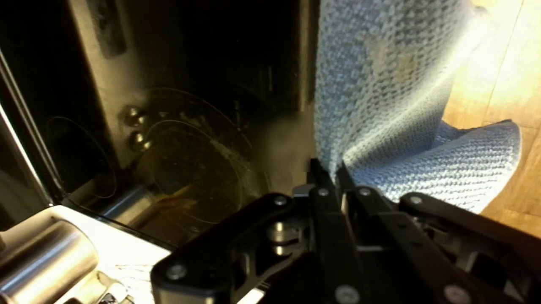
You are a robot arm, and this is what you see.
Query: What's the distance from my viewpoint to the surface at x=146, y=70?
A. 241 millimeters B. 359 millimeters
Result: B
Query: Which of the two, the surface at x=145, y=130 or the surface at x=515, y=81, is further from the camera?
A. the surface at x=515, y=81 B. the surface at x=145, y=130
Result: A
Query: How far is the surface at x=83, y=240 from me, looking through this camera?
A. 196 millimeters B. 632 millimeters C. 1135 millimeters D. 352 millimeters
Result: B
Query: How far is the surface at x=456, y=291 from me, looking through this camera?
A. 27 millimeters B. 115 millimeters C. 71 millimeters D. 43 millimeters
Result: C
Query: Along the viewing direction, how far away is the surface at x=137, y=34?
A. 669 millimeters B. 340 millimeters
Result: B
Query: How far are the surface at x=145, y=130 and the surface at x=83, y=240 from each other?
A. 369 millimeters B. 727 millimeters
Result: A
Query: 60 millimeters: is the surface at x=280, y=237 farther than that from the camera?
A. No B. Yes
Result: B
